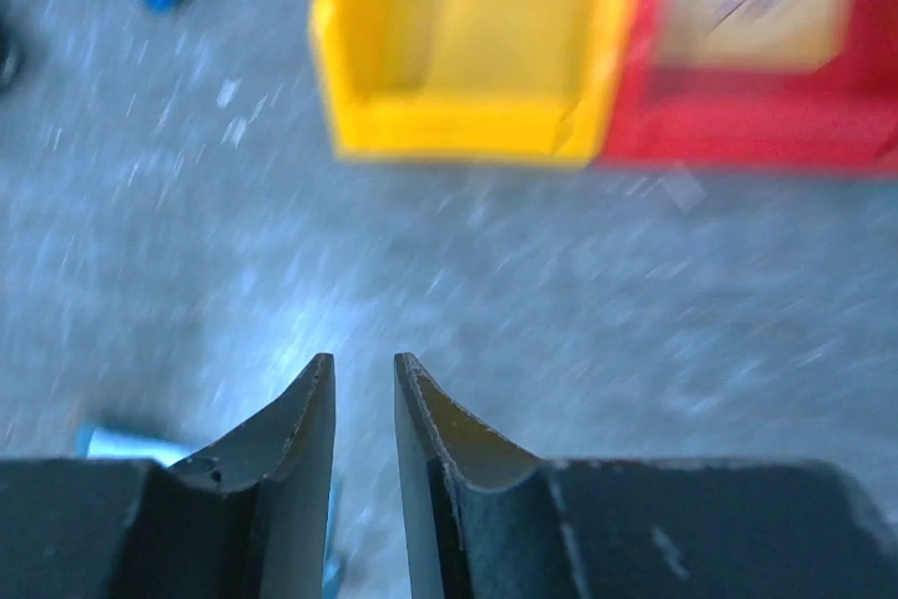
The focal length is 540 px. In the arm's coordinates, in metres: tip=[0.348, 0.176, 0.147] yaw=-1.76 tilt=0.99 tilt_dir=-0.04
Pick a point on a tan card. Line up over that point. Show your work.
Tan card: at (760, 25)
Going straight down, the gripper lands at: (422, 356)
Offset right in the picture ≈ 0.158 m
Offset up in the picture ≈ 0.152 m
Picture right, in the arm's axes = (cos(yaw), sin(yaw)) = (cos(-1.76), sin(-1.76)) = (-0.188, -0.982)
Picture up, in the arm's axes = (-sin(yaw), cos(yaw)) = (0.982, -0.188)
Move = offset right * picture right + offset up * picture up = 0.158 * (-0.188, -0.982) + 0.152 * (0.982, -0.188) = (0.120, -0.184) m
New position = tip + move = (0.348, 0.176) + (0.120, -0.184) = (0.468, -0.008) m
Length of the move = sqrt(0.120^2 + (-0.184)^2) = 0.220 m
Lined up to begin with (within 0.02 m)? 0.220 >= 0.02, so no
